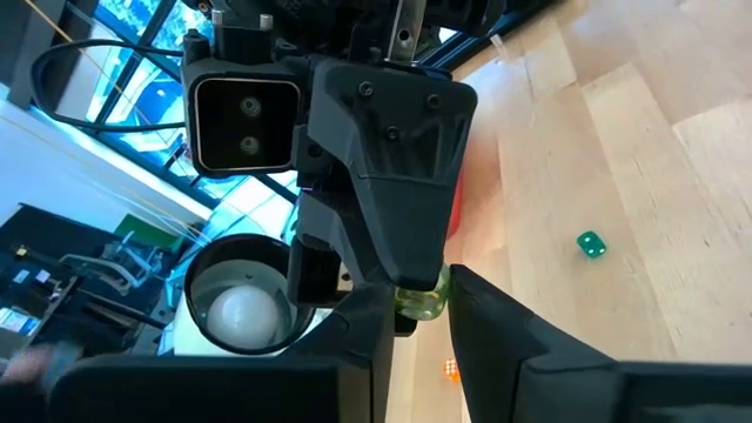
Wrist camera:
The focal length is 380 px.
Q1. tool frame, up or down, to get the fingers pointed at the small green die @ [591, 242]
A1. down

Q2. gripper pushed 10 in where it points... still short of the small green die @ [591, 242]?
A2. No.

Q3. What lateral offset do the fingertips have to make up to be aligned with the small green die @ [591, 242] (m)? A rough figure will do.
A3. 0.15 right

